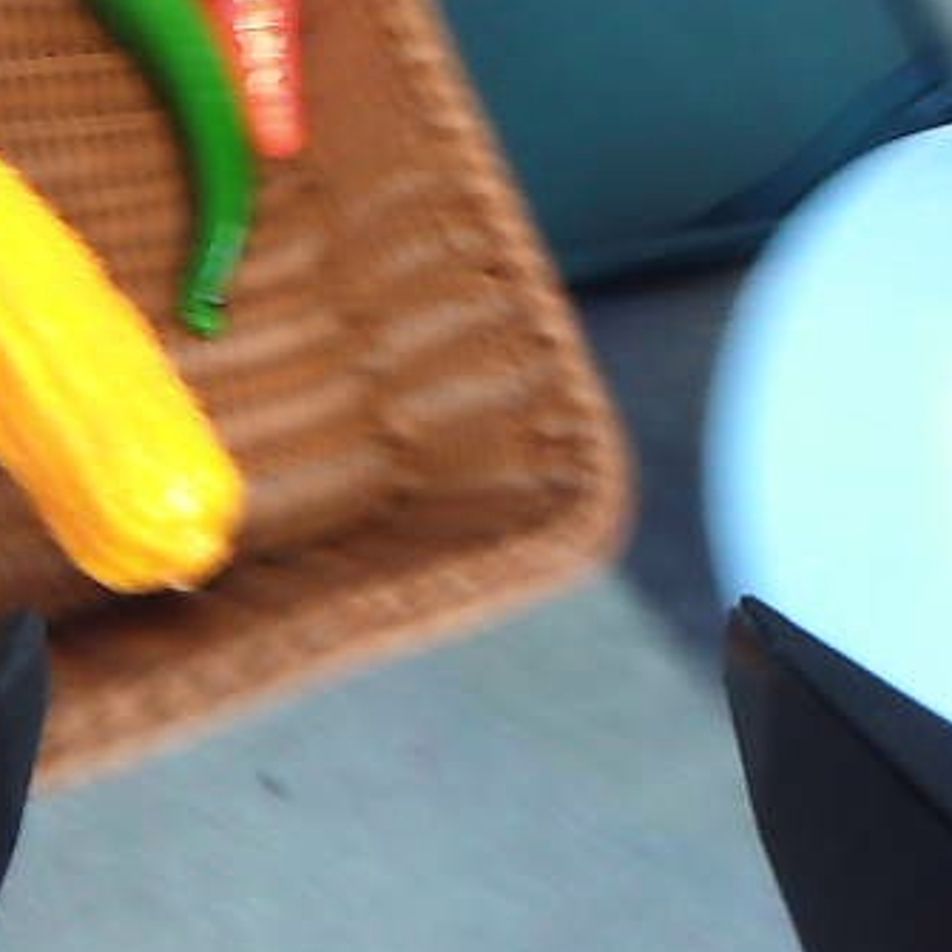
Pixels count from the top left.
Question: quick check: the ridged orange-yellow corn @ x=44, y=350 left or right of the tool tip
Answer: Left!

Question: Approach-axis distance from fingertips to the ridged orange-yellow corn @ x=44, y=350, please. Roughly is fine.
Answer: The ridged orange-yellow corn @ x=44, y=350 is 169 mm ahead.

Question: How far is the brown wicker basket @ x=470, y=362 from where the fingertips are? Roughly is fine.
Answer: Distance is 238 mm.

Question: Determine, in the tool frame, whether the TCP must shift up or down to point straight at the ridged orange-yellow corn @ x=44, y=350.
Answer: Move down.

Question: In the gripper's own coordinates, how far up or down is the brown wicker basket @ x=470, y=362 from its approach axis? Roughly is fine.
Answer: Go 63 mm down.

